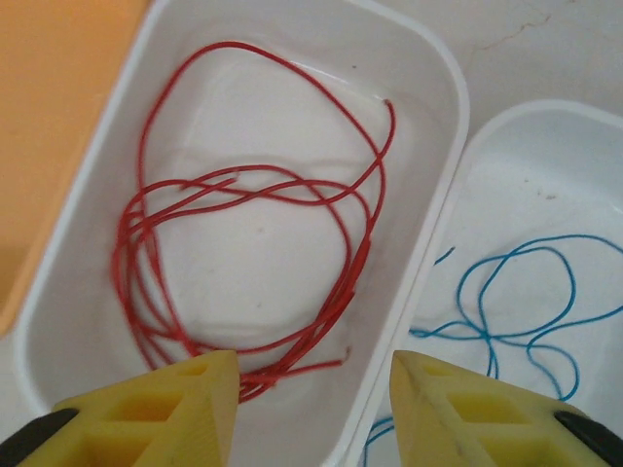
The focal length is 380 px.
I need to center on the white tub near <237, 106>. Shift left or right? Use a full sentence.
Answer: In the photo, the white tub near <237, 106> is found to the left of the gripper.
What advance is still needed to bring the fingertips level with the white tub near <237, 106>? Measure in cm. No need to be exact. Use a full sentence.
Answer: Along the tool axis, the white tub near <237, 106> sits beyond the tool tip by 18 centimeters.
